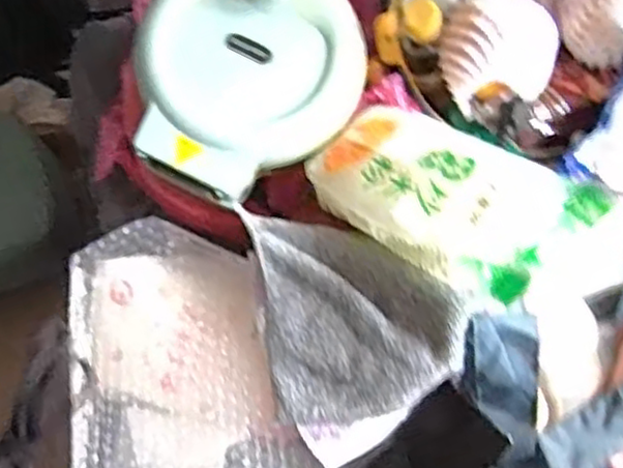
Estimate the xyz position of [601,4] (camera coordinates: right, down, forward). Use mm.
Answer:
(251, -198, 635)

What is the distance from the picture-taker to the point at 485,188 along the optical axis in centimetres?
52.6

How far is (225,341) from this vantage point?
61.3 cm

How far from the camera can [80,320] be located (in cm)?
62.9

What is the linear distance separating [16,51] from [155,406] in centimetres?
65.7

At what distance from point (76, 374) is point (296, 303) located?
0.198 metres

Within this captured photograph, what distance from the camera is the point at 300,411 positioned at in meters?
0.596

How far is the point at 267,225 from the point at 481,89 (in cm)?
21.4

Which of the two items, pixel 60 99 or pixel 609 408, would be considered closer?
pixel 609 408

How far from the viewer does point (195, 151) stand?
60.8 centimetres

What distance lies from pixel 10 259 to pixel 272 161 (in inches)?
21.39

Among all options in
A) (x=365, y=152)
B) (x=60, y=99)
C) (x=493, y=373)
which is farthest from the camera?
(x=60, y=99)

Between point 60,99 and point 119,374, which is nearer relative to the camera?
point 119,374

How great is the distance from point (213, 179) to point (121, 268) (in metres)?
0.117

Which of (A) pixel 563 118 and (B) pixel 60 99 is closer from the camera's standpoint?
(A) pixel 563 118

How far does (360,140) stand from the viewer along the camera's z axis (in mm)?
624

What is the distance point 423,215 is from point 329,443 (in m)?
0.201

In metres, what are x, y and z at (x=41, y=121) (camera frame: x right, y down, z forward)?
(-0.397, -0.165, 1.095)

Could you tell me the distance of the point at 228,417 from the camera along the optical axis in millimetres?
606

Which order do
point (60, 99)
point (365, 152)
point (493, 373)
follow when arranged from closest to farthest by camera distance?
point (493, 373)
point (365, 152)
point (60, 99)

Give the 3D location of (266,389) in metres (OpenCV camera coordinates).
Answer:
(-0.037, 0.127, 0.603)

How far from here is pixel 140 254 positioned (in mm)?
645

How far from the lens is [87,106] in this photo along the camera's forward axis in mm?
781
